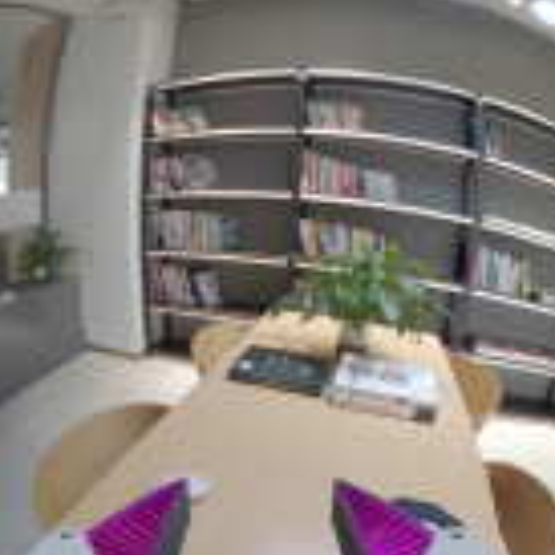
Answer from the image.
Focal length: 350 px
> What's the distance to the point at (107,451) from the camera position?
~0.68 m
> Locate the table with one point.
(269,463)
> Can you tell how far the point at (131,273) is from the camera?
~2.45 m
